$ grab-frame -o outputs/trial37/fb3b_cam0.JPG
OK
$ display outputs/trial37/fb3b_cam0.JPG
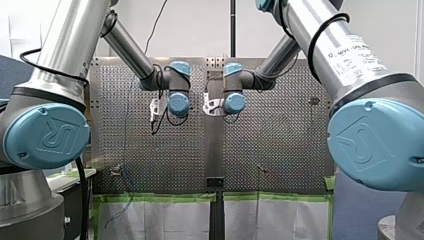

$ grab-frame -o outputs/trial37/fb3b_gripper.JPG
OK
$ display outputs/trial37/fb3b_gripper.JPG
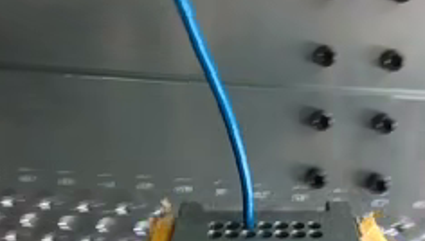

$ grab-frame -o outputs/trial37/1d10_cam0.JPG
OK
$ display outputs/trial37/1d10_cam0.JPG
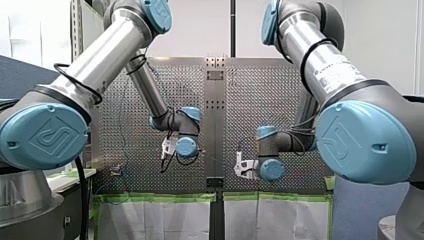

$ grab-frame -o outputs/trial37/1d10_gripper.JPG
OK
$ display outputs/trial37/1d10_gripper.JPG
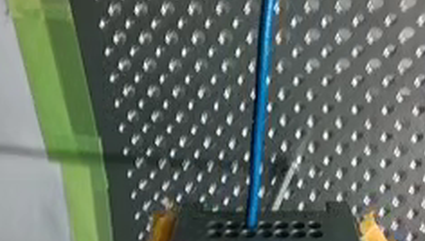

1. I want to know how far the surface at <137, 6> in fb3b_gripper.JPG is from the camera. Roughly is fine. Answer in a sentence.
The photo places the surface at <137, 6> in fb3b_gripper.JPG at a depth of 10 inches.
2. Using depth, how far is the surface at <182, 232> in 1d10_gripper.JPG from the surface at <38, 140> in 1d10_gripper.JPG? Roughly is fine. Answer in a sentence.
The 3D distance between the surface at <182, 232> in 1d10_gripper.JPG and the surface at <38, 140> in 1d10_gripper.JPG comes to 14 inches.
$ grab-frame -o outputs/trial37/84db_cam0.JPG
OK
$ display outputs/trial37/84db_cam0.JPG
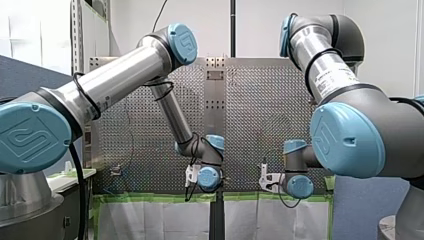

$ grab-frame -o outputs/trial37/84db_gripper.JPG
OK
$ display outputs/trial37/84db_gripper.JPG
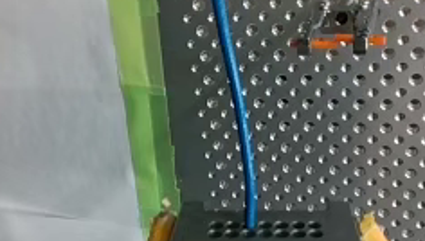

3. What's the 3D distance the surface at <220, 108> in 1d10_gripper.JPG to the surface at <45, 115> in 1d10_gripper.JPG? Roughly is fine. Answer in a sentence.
The real-world distance between the surface at <220, 108> in 1d10_gripper.JPG and the surface at <45, 115> in 1d10_gripper.JPG is approximately 6 inches.
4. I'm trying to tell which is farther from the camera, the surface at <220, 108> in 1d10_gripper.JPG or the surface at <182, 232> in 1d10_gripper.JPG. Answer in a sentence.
Between the surface at <220, 108> in 1d10_gripper.JPG and the surface at <182, 232> in 1d10_gripper.JPG, the greater distance from the camera belongs to the surface at <220, 108> in 1d10_gripper.JPG.
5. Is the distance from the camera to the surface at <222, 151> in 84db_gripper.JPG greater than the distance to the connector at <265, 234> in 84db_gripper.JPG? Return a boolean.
True
